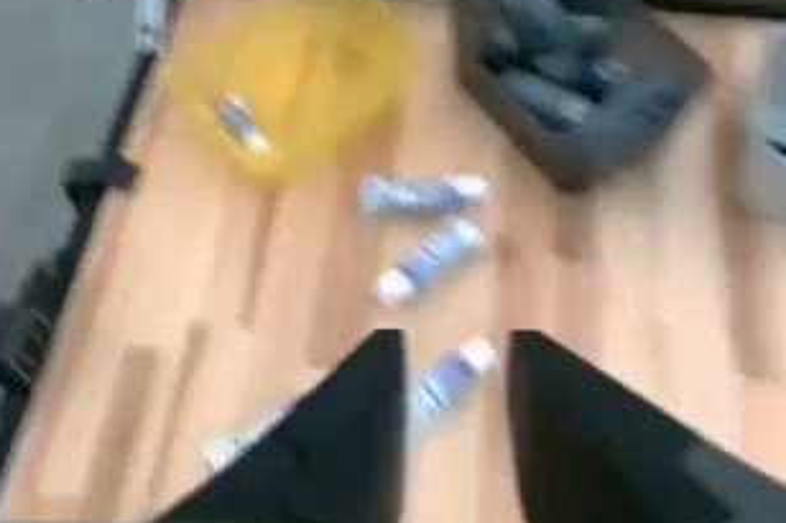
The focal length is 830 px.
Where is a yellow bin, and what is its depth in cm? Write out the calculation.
Pixel: (289, 75)
Endpoints: (203, 133), (395, 16)
Apparent size = sqrt((395 - 203)^2 + (133 - 16)^2) = 225 px
Physical size: about 19.2 cm
Depth = focal length * physical size / apparent size = 830 * 19.2 / 225 = 70.8 cm
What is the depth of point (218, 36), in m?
0.695
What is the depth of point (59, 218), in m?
1.747
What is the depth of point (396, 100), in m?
0.746
